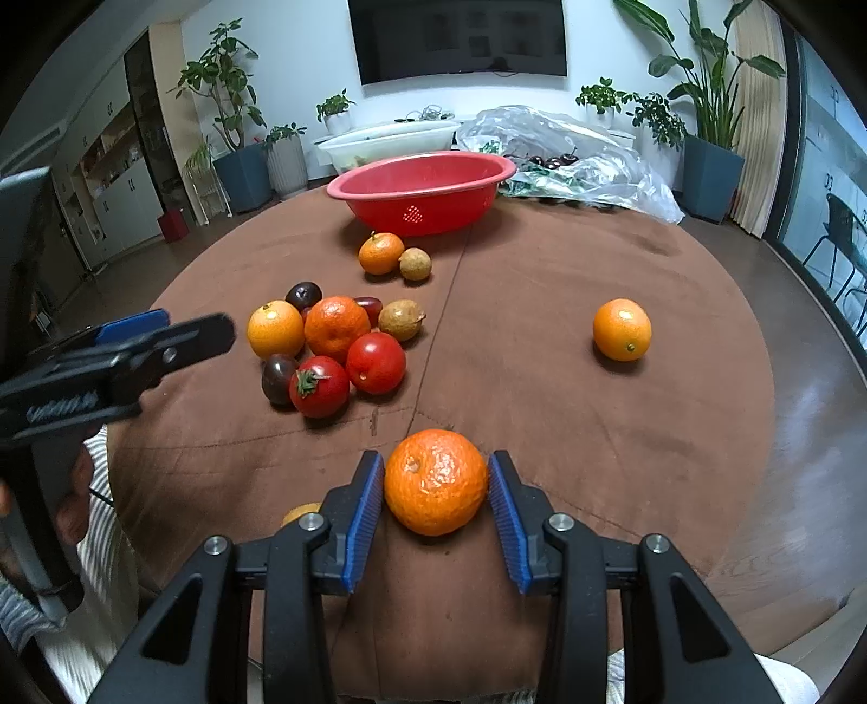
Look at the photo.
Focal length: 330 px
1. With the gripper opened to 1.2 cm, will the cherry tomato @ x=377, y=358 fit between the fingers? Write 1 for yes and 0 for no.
0
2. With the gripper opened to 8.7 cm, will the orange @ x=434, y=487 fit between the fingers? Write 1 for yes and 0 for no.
1
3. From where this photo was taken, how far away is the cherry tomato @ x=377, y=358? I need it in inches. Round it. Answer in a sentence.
In this image, the depth of the cherry tomato @ x=377, y=358 is roughly 6 in.
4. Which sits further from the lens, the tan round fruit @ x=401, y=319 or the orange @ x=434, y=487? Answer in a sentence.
Given the orange @ x=434, y=487 and the tan round fruit @ x=401, y=319, the farther one from the lens is the tan round fruit.
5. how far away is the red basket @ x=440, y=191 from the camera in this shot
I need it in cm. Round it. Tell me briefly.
The depth of the red basket @ x=440, y=191 is 23 cm.
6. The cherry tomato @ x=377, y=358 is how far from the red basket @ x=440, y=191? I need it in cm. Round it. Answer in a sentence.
The actual distance between the red basket @ x=440, y=191 and the cherry tomato @ x=377, y=358 is close to 16 cm.
